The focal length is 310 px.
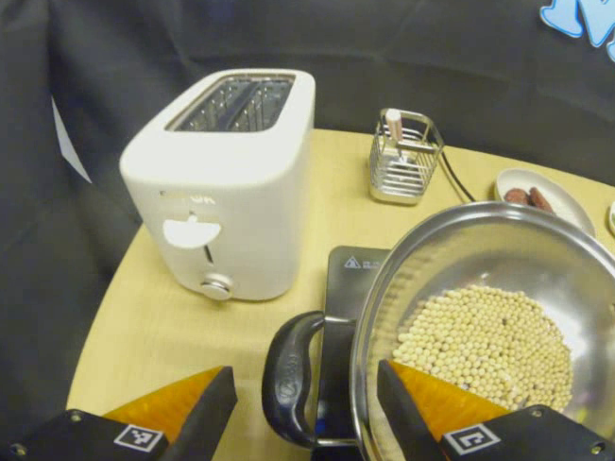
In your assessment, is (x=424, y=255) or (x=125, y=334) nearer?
(x=424, y=255)

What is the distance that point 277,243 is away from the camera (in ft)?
0.724

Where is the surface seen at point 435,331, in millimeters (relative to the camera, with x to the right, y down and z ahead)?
(98, 88, 205)

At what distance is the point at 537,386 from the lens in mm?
158

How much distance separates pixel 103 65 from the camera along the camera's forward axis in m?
0.387

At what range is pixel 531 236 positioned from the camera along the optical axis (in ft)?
0.699

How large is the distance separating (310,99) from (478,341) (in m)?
0.275

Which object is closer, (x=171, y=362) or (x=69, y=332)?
(x=171, y=362)

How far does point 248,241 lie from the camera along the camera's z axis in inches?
8.33

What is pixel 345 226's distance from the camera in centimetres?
38.2

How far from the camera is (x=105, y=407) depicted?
0.189m

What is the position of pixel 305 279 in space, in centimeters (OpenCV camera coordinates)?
(-0.2, 6.0, 32.2)

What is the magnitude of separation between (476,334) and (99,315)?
1.226 ft

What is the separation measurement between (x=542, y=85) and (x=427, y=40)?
0.290 metres

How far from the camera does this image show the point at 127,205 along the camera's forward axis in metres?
0.676

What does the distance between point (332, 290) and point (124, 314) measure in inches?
8.86

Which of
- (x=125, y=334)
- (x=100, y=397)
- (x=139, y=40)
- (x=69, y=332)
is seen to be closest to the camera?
(x=100, y=397)

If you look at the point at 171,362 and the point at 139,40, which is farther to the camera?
the point at 139,40

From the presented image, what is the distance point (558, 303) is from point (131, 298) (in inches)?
17.51

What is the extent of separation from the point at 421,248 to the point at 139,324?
0.921 ft

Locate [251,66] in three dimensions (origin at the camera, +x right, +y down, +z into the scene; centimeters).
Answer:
(-9.7, -32.1, 44.3)

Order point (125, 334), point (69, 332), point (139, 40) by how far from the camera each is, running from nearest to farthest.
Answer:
point (125, 334), point (139, 40), point (69, 332)

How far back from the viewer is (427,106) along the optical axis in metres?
0.499
